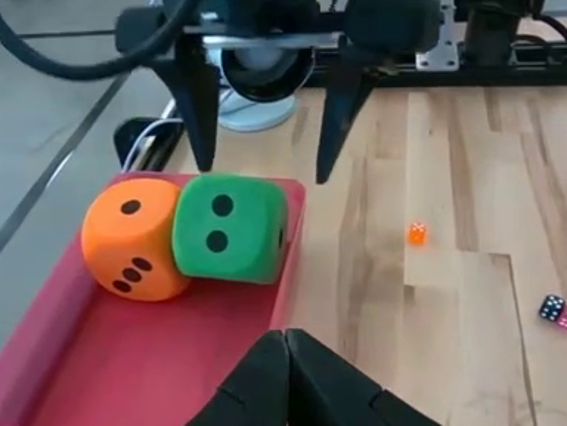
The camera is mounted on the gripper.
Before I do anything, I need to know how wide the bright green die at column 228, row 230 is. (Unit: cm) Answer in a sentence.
The width across the bright green die at column 228, row 230 works out to 8.9 centimeters.
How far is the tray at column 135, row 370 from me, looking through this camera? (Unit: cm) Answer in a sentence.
The z-distance from the camera to the tray at column 135, row 370 is 38.5 centimeters.
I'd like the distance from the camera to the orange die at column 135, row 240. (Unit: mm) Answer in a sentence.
Looking through the camera, the orange die at column 135, row 240 is about 373 millimeters away.
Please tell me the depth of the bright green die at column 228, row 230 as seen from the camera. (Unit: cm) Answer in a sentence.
The bright green die at column 228, row 230 lies at roughly 36.4 centimeters from the camera.
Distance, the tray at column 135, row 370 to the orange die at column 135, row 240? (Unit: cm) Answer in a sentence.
In the real scene, the tray at column 135, row 370 and the orange die at column 135, row 240 are separated by 10.5 centimeters, point to point.
